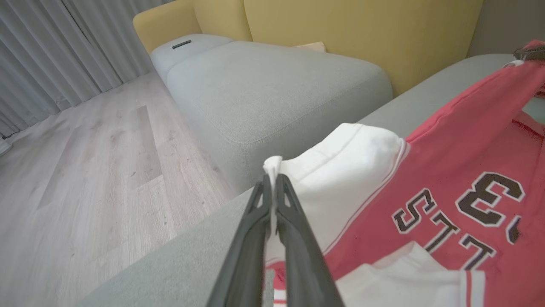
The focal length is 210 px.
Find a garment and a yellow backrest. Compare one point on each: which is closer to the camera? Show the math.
Garment: at (405, 280), depth ≈ 17.8 cm
Yellow backrest: at (409, 35), depth ≈ 57.7 cm
Compare the depths: 17.8 < 57.7
Closer: garment
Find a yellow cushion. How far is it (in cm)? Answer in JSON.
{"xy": [220, 13], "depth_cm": 157.7}
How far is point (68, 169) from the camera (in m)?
1.352
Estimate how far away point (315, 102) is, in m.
0.549
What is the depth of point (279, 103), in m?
0.557
